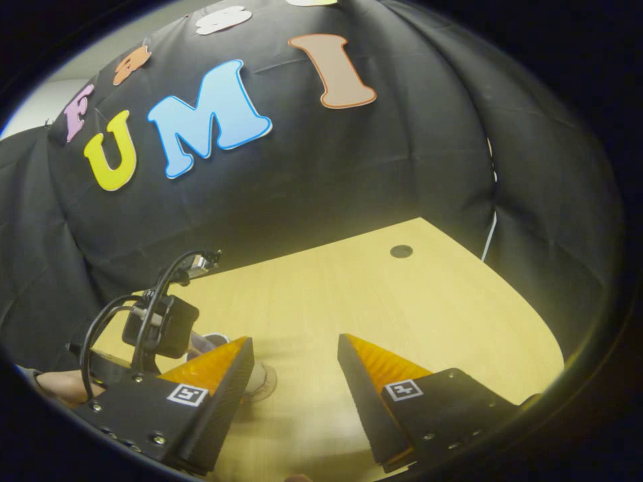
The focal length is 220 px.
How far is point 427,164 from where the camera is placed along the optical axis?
0.49 metres

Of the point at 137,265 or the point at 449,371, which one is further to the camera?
the point at 137,265

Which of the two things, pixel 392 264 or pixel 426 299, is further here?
pixel 392 264

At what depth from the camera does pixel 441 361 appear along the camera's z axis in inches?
7.83

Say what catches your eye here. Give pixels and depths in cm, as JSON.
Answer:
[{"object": "cup", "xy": [264, 380], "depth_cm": 22.8}]

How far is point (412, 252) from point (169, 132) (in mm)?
733

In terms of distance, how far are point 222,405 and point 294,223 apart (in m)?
0.52

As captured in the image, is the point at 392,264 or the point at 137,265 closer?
the point at 392,264

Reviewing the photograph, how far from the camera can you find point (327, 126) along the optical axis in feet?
1.45

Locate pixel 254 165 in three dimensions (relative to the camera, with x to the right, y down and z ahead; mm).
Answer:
(-159, -212, 480)

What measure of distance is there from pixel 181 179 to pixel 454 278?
705mm

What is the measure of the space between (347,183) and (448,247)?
0.29 meters

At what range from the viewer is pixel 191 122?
412 millimetres

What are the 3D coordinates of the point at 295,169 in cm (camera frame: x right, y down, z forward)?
(-6.0, -19.6, 49.3)

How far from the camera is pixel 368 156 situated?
48.8 centimetres

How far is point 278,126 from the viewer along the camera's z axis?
1.411ft

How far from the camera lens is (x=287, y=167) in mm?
488

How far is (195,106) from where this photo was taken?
0.39m
